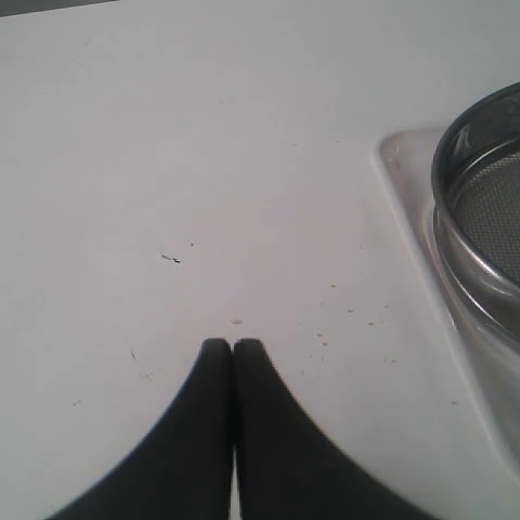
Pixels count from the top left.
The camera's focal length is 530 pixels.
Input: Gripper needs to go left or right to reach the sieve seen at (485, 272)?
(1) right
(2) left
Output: 1
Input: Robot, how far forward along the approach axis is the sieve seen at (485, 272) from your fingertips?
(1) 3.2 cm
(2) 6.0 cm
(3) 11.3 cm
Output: 3
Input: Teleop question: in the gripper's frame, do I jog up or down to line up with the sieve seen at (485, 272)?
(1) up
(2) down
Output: 2
